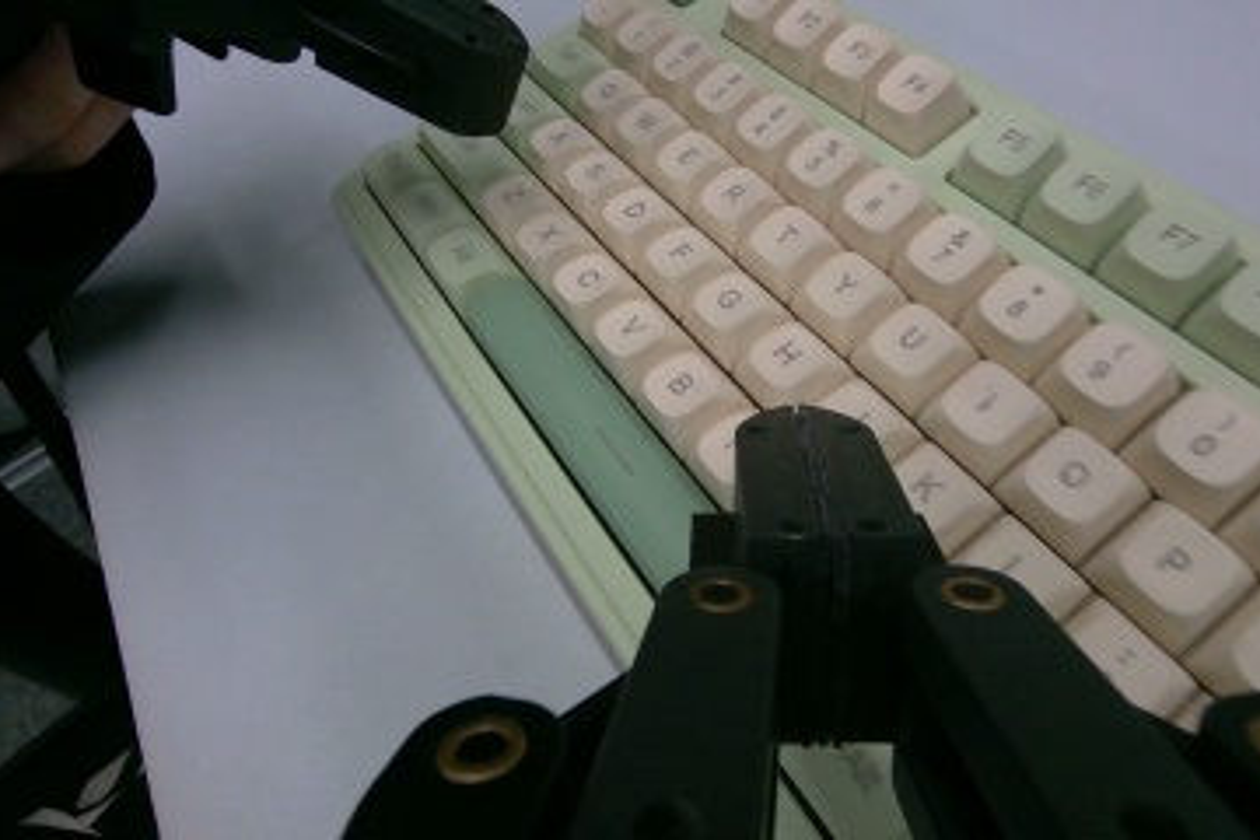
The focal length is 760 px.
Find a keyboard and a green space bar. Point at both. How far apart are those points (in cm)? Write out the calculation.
Keyboard: at (771, 218), depth: about 16.4 cm
Green space bar: at (645, 498), depth: about 13.9 cm
Difference in the image plane: about 6.3 cm
Depth difference = 16.4 - 13.9 = 2.5 cm
Distance = sqrt(difference in the image plane^2 + depth difference^2) = sqrt(6.3^2 + 2.5^2) = 6.8 cm
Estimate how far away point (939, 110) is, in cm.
16.6
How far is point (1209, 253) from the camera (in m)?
0.130
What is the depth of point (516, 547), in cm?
17.0
